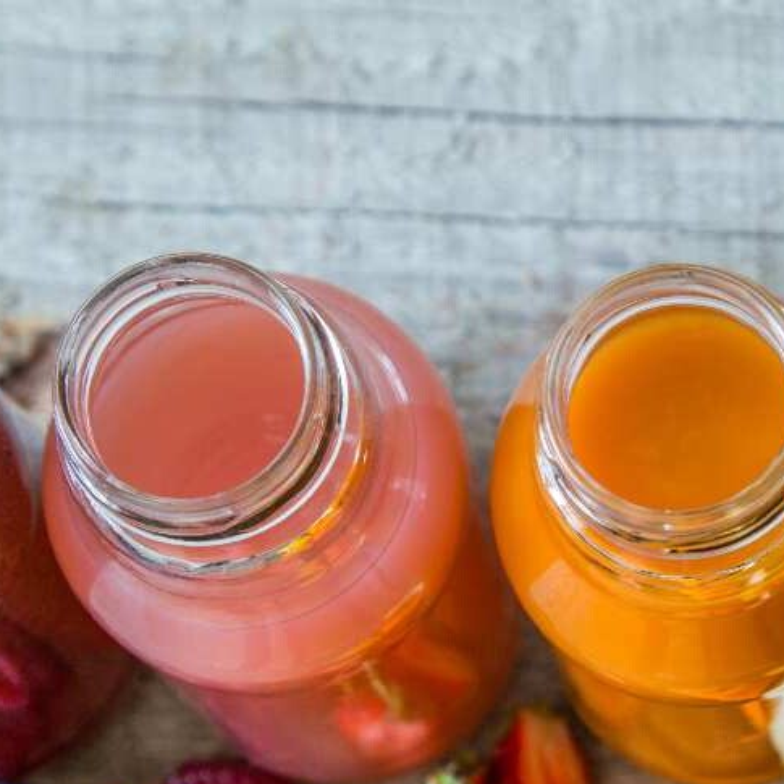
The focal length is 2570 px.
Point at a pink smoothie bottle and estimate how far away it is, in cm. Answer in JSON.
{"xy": [278, 514], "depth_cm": 37.1}
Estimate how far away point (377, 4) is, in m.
0.461
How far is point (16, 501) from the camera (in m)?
0.406
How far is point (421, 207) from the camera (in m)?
0.458
